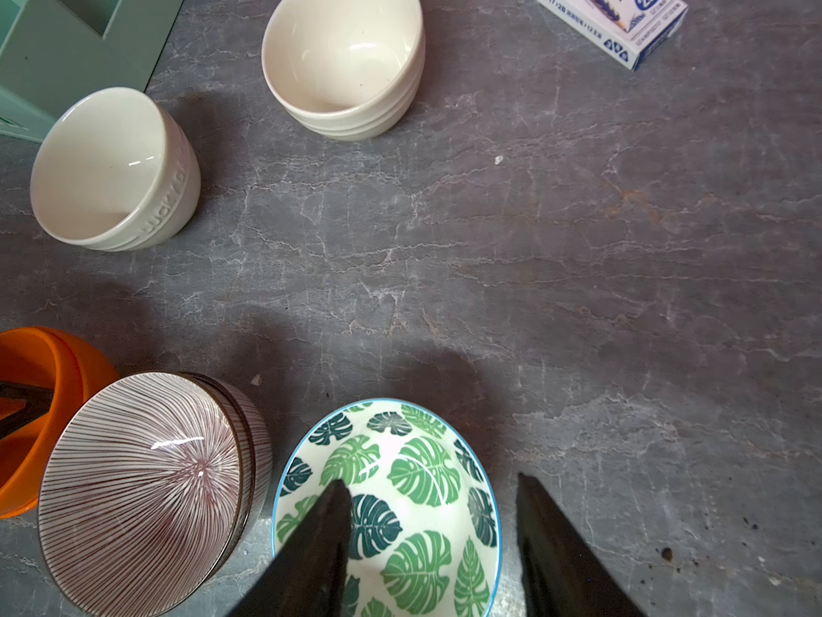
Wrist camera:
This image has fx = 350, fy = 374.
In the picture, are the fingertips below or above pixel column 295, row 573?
above

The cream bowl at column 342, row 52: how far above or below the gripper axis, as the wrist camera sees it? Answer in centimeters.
up 13.2

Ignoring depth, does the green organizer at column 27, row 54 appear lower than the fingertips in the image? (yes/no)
no

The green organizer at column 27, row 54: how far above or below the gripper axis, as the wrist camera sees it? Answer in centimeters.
up 12.7

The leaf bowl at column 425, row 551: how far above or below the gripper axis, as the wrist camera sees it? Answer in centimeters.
down 13.1

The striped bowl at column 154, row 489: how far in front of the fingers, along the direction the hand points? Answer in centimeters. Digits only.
8.3

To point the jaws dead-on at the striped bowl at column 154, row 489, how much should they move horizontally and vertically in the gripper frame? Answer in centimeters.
left 17.6 and down 11.0

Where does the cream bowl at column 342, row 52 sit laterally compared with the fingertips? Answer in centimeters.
left 7.2

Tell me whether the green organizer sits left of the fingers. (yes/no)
yes

